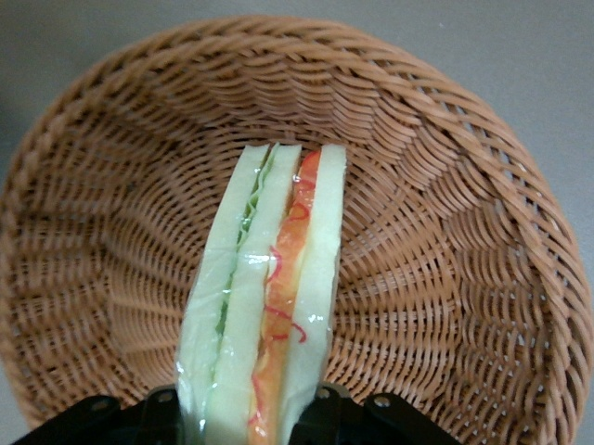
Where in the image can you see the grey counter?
[520,55]

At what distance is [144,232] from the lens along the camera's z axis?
8.42 inches

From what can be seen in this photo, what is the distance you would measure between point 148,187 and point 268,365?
0.472ft

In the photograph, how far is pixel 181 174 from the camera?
0.672 feet

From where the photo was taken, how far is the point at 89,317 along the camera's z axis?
22.9cm

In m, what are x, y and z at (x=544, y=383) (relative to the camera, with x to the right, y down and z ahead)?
(0.102, 0.065, 0.149)

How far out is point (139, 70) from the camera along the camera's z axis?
15.4 centimetres

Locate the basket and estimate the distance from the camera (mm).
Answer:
(455, 277), 189 mm

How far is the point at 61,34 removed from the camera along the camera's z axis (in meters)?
0.22

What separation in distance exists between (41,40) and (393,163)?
8.83 inches

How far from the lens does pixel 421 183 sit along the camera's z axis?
0.570 ft

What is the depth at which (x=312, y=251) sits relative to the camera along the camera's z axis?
123 millimetres

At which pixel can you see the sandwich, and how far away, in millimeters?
[264, 306], 115 millimeters

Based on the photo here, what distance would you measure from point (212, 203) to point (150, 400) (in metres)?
0.12

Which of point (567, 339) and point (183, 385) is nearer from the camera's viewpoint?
point (183, 385)

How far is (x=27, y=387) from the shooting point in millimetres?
205

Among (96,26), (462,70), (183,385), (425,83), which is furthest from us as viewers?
(96,26)

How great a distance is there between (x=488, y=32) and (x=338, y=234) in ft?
0.44

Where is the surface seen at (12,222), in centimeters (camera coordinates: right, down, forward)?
(-14.6, -0.2, 18.2)

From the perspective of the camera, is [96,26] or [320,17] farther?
[96,26]
